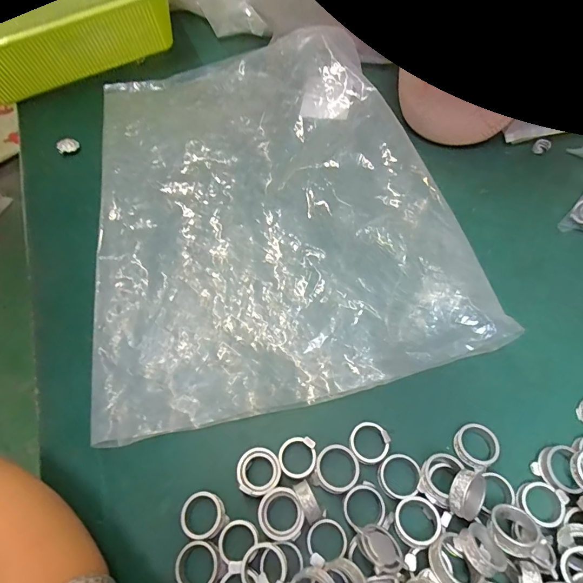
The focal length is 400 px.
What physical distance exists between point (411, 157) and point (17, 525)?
0.37 meters

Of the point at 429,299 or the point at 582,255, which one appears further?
the point at 582,255

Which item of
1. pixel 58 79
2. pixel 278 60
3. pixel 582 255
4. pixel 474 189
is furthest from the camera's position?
pixel 58 79

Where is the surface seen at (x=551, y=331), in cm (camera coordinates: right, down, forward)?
(19.9, 3.0, 30.6)

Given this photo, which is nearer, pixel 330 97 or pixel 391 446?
pixel 391 446

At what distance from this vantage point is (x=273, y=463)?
25.4cm

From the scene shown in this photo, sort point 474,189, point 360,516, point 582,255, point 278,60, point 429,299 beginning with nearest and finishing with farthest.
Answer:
point 360,516
point 429,299
point 582,255
point 474,189
point 278,60

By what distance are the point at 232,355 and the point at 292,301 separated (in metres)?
0.06

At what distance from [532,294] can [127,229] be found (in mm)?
345

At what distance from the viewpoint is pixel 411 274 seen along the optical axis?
28.7 centimetres

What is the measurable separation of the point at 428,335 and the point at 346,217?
11.8cm

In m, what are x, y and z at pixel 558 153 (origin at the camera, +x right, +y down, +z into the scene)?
(0.266, -0.137, 0.399)

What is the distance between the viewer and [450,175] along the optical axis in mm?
390

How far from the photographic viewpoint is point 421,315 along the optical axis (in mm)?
278

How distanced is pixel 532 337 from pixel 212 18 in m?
0.52

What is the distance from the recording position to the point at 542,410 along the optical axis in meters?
0.28

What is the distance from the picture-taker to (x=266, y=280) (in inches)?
13.07

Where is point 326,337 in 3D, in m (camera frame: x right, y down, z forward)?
(0.027, 0.035, 0.303)

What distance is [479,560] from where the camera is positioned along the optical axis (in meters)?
0.21

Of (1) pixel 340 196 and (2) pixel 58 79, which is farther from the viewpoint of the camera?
(2) pixel 58 79

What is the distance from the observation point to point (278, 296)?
0.32 meters

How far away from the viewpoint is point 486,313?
0.26m
